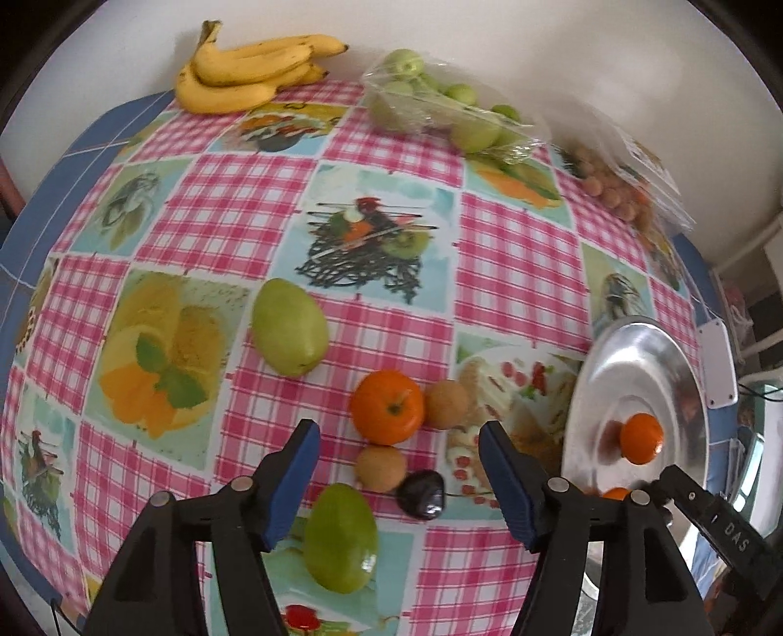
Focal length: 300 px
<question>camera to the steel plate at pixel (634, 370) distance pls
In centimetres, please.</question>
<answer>21</answer>
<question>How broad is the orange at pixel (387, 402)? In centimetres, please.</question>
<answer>4</answer>
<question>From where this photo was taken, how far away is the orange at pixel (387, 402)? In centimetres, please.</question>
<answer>14</answer>
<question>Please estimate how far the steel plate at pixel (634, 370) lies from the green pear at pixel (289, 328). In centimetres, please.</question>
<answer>28</answer>
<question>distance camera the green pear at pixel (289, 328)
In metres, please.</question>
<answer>0.14</answer>
